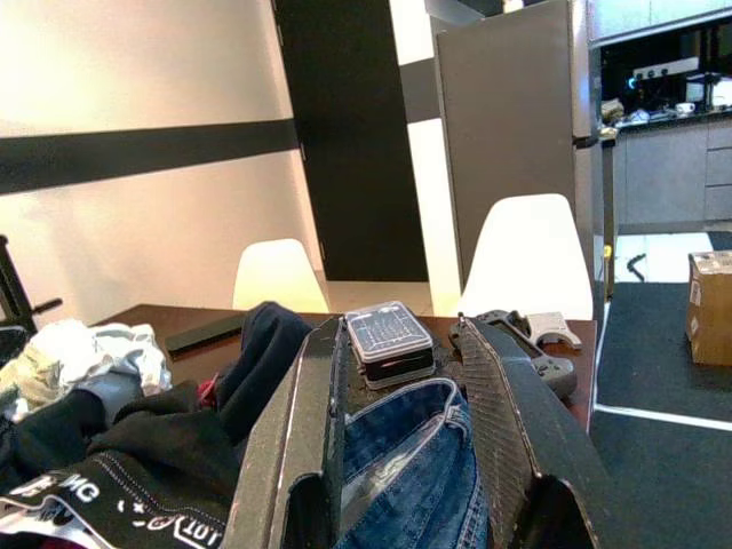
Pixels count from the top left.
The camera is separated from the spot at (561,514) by 0.064 metres.
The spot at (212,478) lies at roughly 0.242 metres from the camera.
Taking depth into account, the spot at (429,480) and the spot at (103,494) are 0.179 metres apart.
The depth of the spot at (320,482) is 0.065 metres.
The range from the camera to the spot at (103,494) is 0.226 metres.
